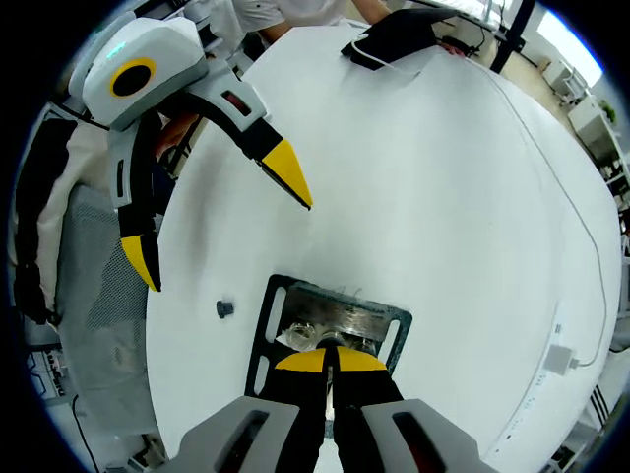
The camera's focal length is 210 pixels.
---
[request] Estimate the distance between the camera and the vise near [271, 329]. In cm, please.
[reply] Roughly 18.6 cm.
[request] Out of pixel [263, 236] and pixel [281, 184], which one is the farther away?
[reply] My answer is pixel [263, 236].
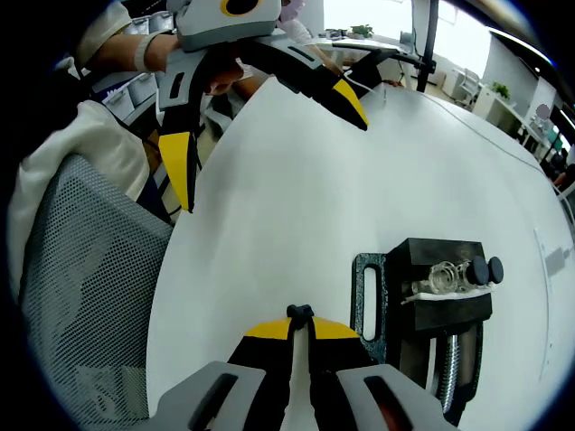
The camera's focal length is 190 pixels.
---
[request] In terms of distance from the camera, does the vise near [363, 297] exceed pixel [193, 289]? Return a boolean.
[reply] False
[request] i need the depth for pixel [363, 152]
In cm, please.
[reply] The camera is 22.0 cm from pixel [363, 152].
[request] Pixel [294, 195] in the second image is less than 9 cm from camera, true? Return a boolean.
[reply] False
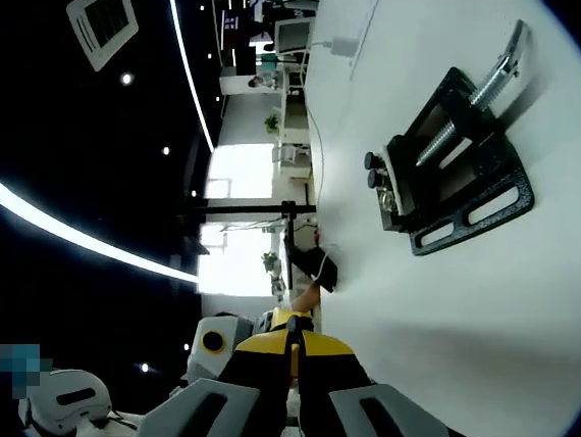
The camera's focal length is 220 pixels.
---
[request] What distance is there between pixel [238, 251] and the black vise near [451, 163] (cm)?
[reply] roughly 438.8 cm
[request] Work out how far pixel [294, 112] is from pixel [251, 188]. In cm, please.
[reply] The distance is about 180.7 cm.
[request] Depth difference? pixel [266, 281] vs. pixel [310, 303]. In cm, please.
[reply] By about 330.0 cm.
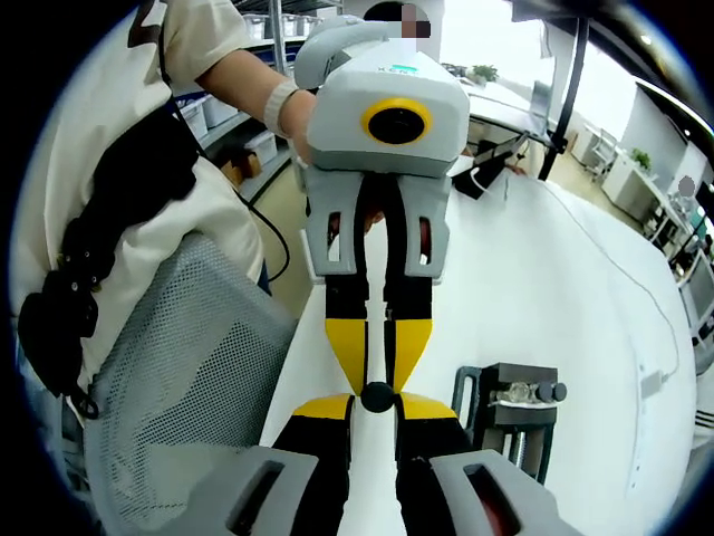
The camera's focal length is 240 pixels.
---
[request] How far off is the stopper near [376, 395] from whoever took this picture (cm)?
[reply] The camera is 11.6 cm from the stopper near [376, 395].
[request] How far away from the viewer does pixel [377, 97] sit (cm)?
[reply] It's about 7.2 cm away.
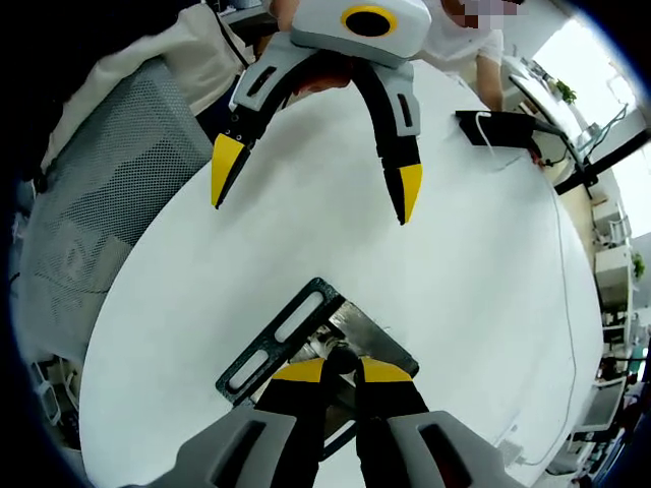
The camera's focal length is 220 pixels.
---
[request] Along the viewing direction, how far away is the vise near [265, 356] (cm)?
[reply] About 17.1 cm.
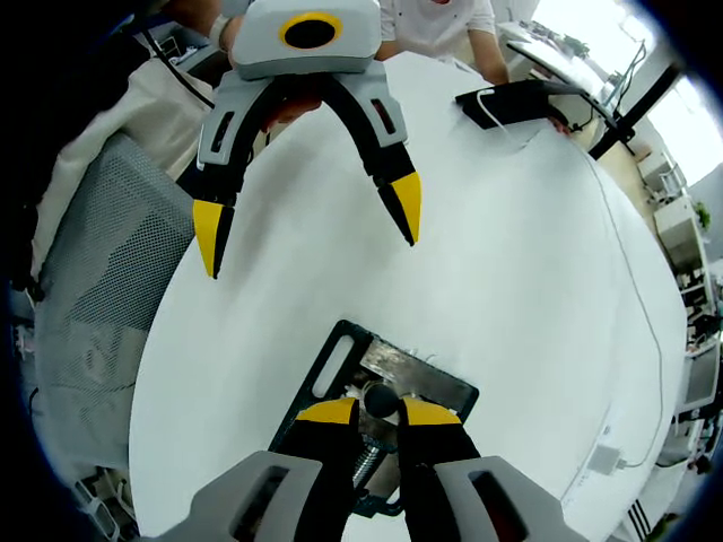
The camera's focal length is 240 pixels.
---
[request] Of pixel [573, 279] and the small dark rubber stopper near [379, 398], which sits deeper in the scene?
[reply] Pixel [573, 279] is further away.
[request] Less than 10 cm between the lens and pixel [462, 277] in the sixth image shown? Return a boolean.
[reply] False
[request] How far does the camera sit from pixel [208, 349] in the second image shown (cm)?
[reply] It's 11.7 cm away.
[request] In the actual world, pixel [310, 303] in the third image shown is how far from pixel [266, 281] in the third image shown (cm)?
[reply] Straight line: 346.3 cm.
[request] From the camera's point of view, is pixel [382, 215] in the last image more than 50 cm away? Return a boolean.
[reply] False
